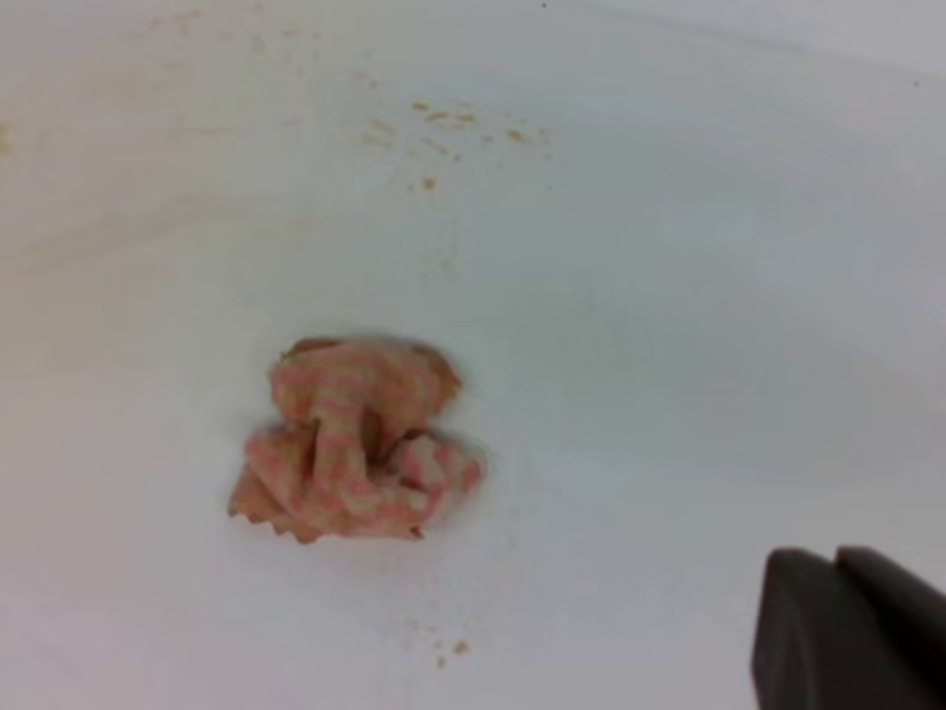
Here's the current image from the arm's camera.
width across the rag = 3.3 inches
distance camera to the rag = 13.8 inches
